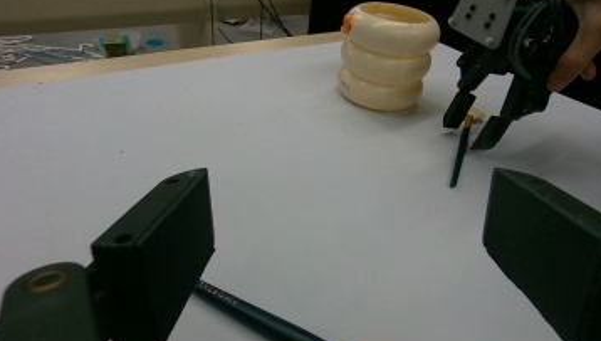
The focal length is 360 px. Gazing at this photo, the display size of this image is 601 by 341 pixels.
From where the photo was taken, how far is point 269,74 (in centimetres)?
46.4

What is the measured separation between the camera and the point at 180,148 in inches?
12.61

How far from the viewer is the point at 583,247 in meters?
0.066

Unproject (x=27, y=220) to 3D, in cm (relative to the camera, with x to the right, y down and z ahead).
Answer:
(-17.5, 3.2, 24.1)

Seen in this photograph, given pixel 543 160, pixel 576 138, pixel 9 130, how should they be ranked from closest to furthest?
pixel 9 130 < pixel 543 160 < pixel 576 138

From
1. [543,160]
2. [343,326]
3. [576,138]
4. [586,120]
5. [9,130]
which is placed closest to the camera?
[343,326]

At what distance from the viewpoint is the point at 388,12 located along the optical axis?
0.414 metres

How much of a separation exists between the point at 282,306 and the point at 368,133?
214 mm

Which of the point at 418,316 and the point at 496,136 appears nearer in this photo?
the point at 418,316

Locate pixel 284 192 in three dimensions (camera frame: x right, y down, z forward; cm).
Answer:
(-1.2, 1.7, 28.8)

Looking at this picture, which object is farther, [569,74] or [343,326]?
[569,74]

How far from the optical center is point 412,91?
39.8 centimetres

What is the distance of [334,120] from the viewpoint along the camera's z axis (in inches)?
15.19

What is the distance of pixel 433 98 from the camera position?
454 mm

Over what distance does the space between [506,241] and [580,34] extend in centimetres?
28.0

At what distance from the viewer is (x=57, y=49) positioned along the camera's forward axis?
6.592 ft

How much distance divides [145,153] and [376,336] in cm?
23.0

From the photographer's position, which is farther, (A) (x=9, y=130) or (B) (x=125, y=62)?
(B) (x=125, y=62)

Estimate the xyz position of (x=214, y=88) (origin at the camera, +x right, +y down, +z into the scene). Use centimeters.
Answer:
(-9.8, -9.4, 41.8)

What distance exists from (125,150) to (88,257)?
0.373ft

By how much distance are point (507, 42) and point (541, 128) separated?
0.597ft

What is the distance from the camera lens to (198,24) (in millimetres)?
1728

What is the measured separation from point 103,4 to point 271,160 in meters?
1.478
